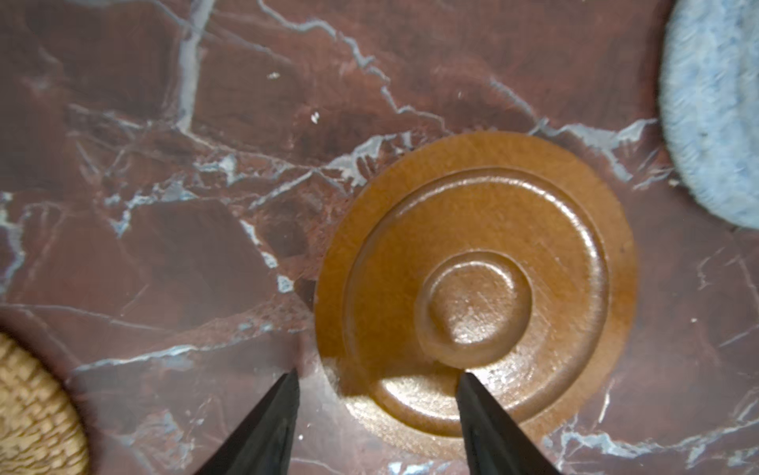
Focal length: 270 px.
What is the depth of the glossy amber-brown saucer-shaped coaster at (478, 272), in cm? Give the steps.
Real size ≈ 10.7 cm
Edge pixels: (316, 323), (635, 261)
Apparent size = sqrt((635 - 316)^2 + (323 - 261)^2) = 325 px
Depth = focal length * real size / apparent size = 270 * 10.7 / 325 = 8.9 cm
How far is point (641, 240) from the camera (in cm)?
9.9
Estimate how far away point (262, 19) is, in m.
0.078
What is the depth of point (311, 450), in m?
0.109
